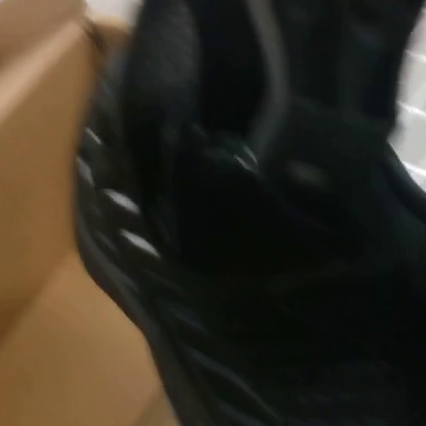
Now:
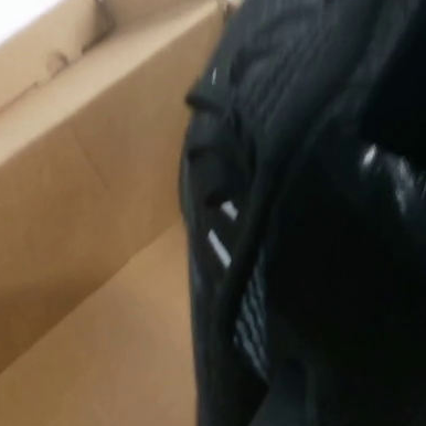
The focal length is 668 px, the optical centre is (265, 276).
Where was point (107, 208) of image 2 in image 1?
[23, 226]
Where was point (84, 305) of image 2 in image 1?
[23, 319]
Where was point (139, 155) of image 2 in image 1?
[42, 172]
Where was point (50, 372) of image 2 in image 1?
[5, 385]
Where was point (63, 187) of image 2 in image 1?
out of view
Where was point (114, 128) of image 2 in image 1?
[12, 153]
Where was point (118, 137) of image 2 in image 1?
[18, 160]
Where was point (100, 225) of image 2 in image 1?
[21, 243]
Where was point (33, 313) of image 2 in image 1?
out of view
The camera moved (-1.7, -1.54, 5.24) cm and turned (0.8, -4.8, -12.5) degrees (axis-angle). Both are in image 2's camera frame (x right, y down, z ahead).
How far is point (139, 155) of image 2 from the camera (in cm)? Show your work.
Match in image 1: (42, 172)
Lens distortion: small
With the camera's turn undone = (42, 172) rotated by (-0.8, 4.8, 12.5) degrees = (129, 145)
Disparity in x = 129 − 139 = -10 px
Pixels from centre = 129 − 265 = -136 px
Depth = (focal length × move right − pixels from centre × move ahead) / disparity = (668 × (-1.7) − (-136) × 5.24) / (-10) = (-1135.6 − (-712.64)) / (-10) = -422.96 / (-10) = 42.3 cm
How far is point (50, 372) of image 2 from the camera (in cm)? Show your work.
Match in image 1: (5, 385)
Lens distortion: small
With the camera's turn undone = (5, 385) rotated by (-0.8, 4.8, 12.5) degrees = (49, 340)
Disparity in y = 340 − 372 = -32 px
Pixels from centre = 340 − 276 = 64 px
Depth = (focal length × move down − pixels from centre × move ahead) / disparity = (668 × (-1.54) − 64 × 5.24) / (-32) = (-1028.72 − 335.36) / (-32) = -1364.08 / (-32) = 42.6 cm
